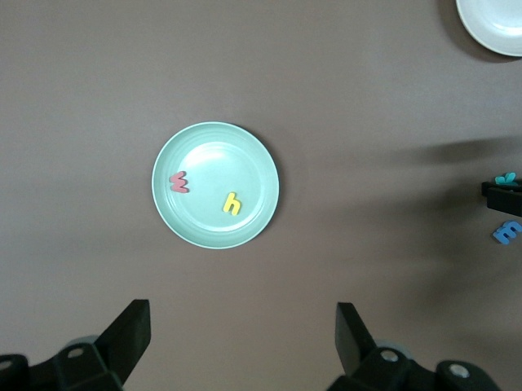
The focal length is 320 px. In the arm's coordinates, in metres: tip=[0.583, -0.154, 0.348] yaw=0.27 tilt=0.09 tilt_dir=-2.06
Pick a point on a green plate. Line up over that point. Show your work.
Green plate: pixel (259, 213)
Spot straight below the gripper: (270, 205)
Offset right in the image ≈ -0.018 m
Offset up in the image ≈ -0.015 m
Image right, in the arm's axes = (cos(yaw), sin(yaw)) = (cos(0.27), sin(0.27)) = (0.964, 0.267)
Image up, in the arm's axes = (-sin(yaw), cos(yaw)) = (-0.267, 0.964)
Move = offset right * image right + offset up * image up = -0.018 * (0.964, 0.267) + (-0.015) * (-0.267, 0.964) = (-0.013, -0.019) m
Goal = tip + move = (0.583, -0.154) + (-0.013, -0.019) = (0.570, -0.173) m
Distance to move = sqrt((-0.013)^2 + (-0.019)^2) = 0.023 m
Lined up already (within 0.02 m)? 0.023 >= 0.02, so no
